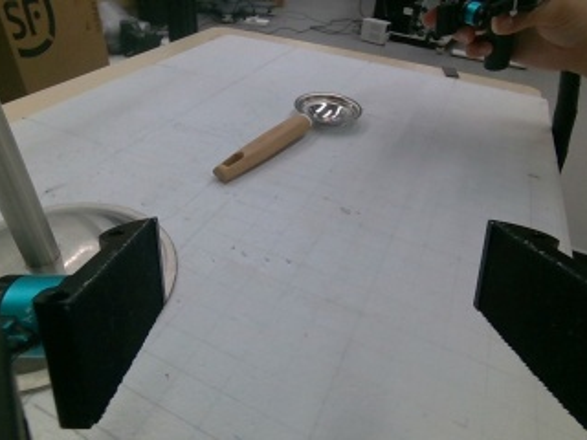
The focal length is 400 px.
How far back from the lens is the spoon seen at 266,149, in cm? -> 37
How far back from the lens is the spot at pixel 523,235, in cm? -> 9
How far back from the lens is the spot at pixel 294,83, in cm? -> 55
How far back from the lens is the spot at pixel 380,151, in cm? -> 41
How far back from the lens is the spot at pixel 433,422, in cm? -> 19
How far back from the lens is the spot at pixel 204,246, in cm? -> 28
